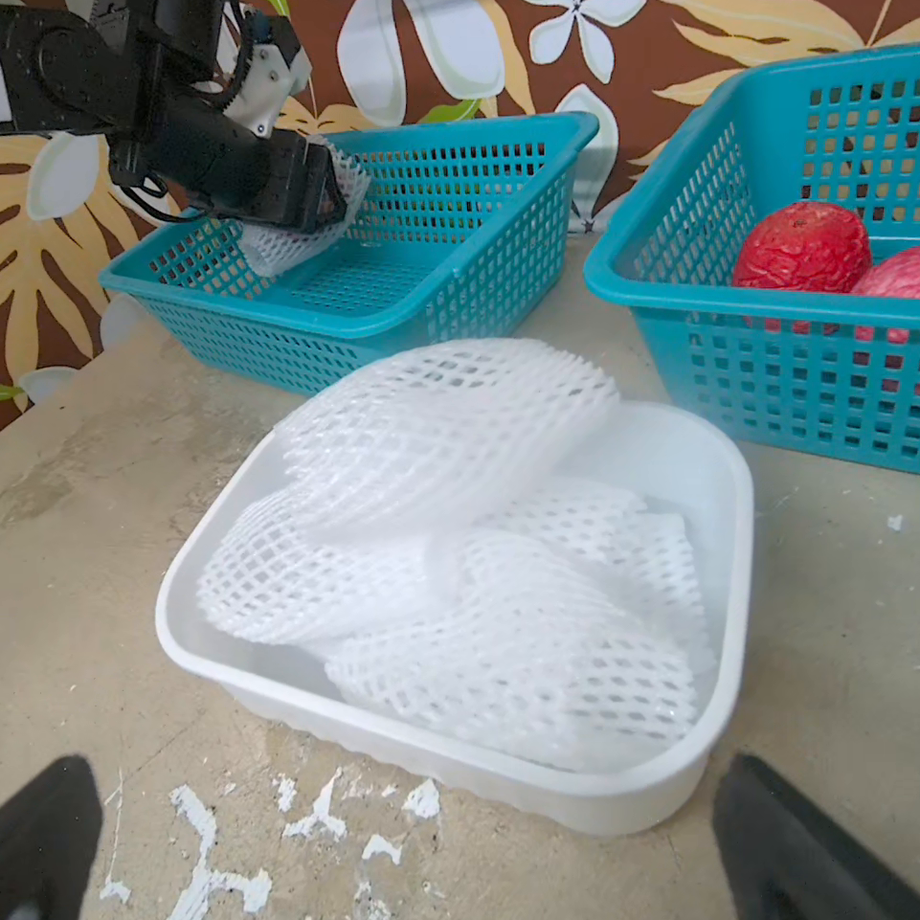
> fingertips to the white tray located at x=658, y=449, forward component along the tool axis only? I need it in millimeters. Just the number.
192
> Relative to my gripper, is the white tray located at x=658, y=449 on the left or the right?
right
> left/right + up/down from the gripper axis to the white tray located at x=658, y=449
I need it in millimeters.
right: 112, down: 49
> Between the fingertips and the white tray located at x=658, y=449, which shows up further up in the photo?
the white tray located at x=658, y=449
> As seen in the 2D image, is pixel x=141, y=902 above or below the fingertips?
below
